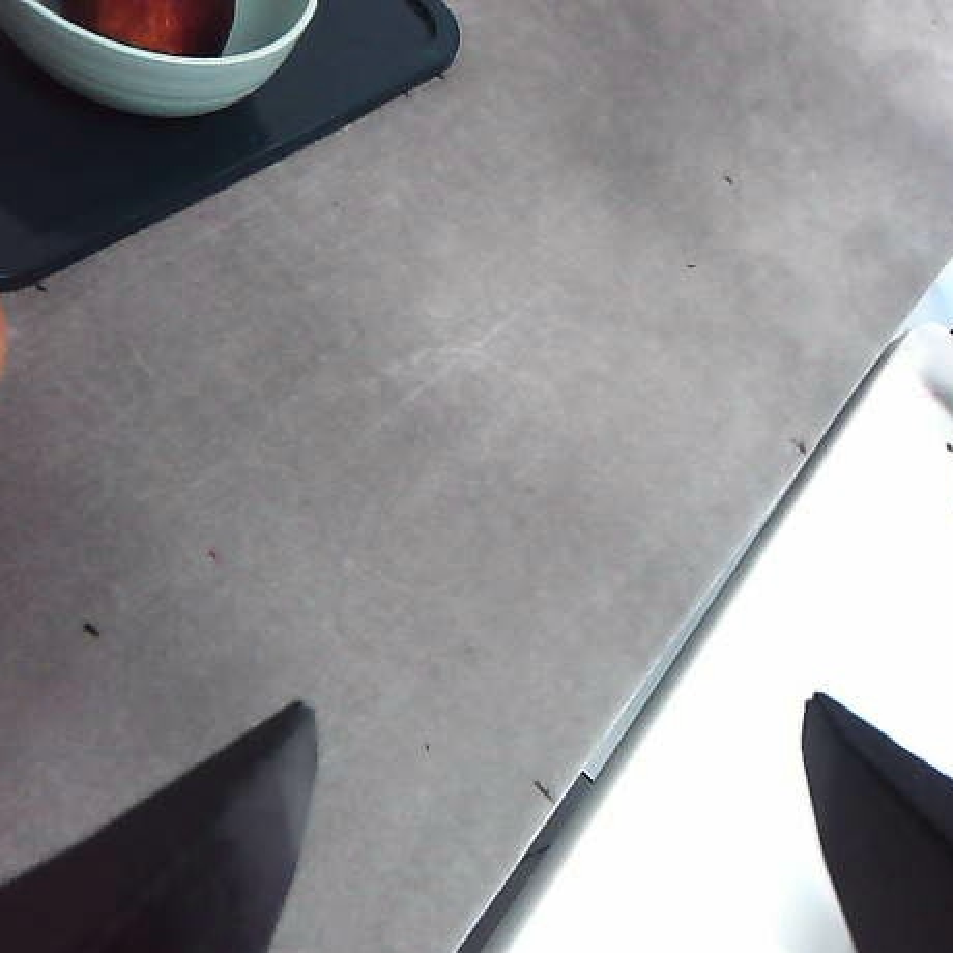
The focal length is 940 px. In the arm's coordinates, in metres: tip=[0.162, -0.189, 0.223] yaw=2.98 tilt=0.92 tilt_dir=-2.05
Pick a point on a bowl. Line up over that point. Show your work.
Bowl: at (154, 59)
Spot straight below the gripper: (307, 894)
Error right in the image ≈ -0.094 m
Error up in the image ≈ 0.245 m
Image right, in the arm's axes = (cos(yaw), sin(yaw)) = (cos(2.98), sin(2.98)) = (-0.987, 0.161)
Image up, in the arm's axes = (-sin(yaw), cos(yaw)) = (-0.161, -0.987)
Move = error right * image right + error up * image up = -0.094 * (-0.987, 0.161) + 0.245 * (-0.161, -0.987) = (0.053, -0.257) m
Goal = tip + move = (0.162, -0.189) + (0.053, -0.257) = (0.215, -0.446) m
Distance to move = sqrt(0.053^2 + (-0.257)^2) = 0.262 m
Lined up before the move (within 0.02 m)? 0.262 >= 0.02, so no
